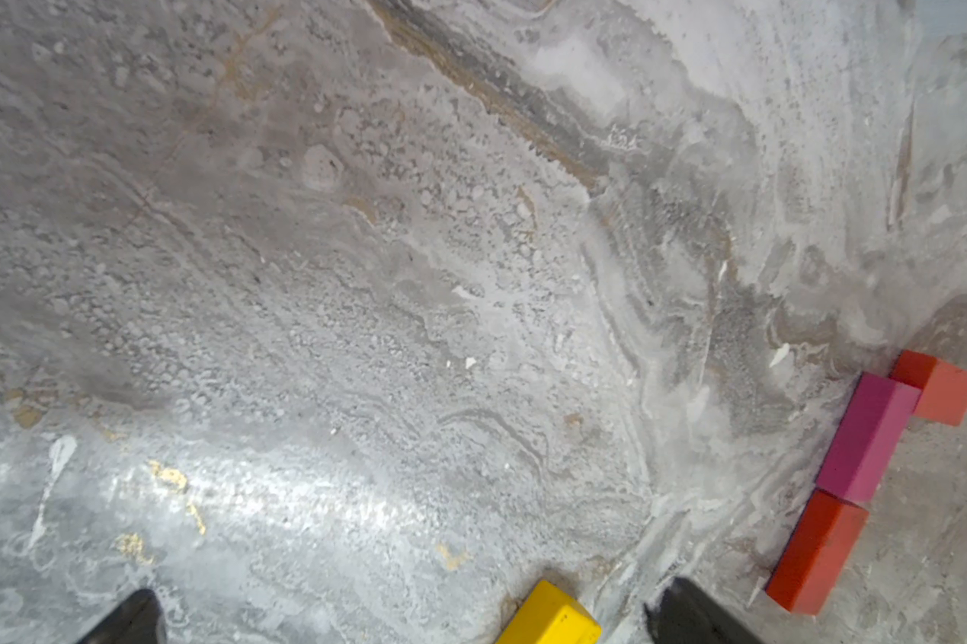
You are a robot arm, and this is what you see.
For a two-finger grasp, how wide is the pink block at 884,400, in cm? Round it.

approximately 3 cm

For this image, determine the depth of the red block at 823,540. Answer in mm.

approximately 260 mm

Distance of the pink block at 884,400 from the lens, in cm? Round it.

approximately 25 cm

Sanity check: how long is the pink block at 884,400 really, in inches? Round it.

approximately 2 in

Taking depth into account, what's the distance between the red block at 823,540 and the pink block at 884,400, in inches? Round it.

approximately 3 in

